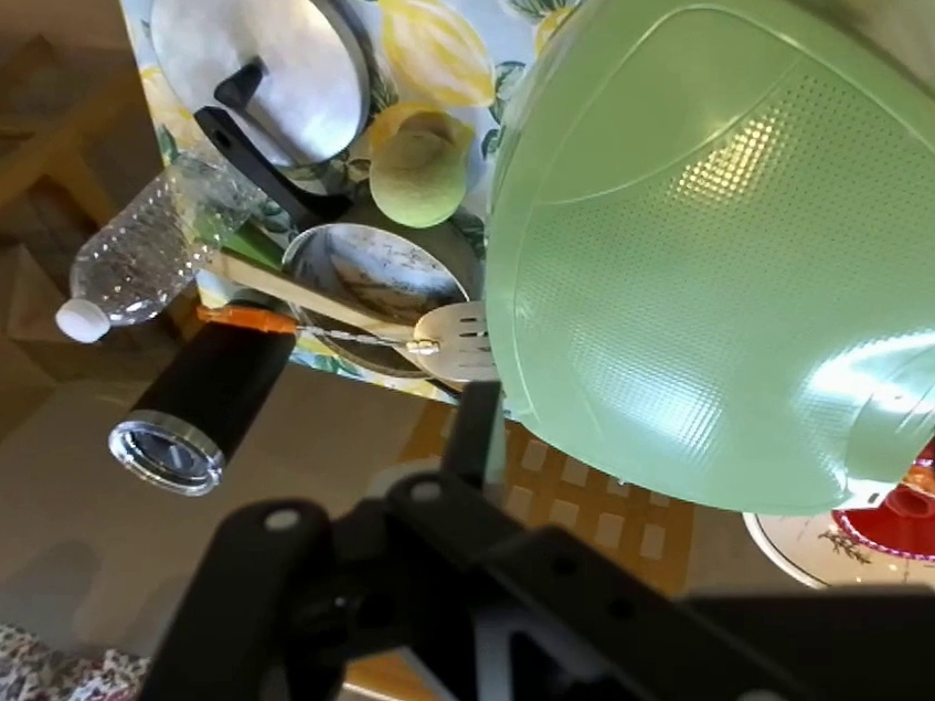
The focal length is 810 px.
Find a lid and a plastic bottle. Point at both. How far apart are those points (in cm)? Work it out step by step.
Lid: at (241, 12), depth ≈ 52.7 cm
Plastic bottle: at (138, 261), depth ≈ 54.8 cm
Difference across the image ≈ 17.8 cm
Depth difference = 54.8 - 52.7 = 2.1 cm
Distance = √(difference across the image² + depth difference²) = √(17.8² + 2.1²) = 17.9 cm
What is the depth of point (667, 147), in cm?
29.0
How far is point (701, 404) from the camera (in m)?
0.353
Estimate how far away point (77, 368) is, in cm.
139.1
